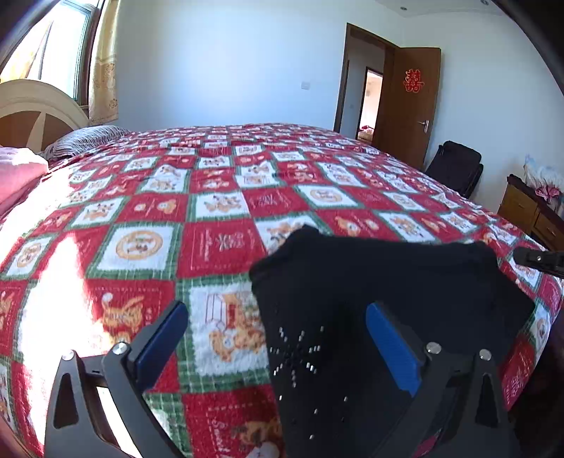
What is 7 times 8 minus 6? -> It's 50.
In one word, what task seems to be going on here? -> Folding
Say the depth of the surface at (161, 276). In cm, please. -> 16.9 cm.
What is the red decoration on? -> The red decoration is on the brown door.
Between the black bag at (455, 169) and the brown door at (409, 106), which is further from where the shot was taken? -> The brown door.
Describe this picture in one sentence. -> A two-fingered gripper reaches toward a dark garment lying on a bed with a red-and-white patterned cover, in a bedroom with pale walls and an open brown door.
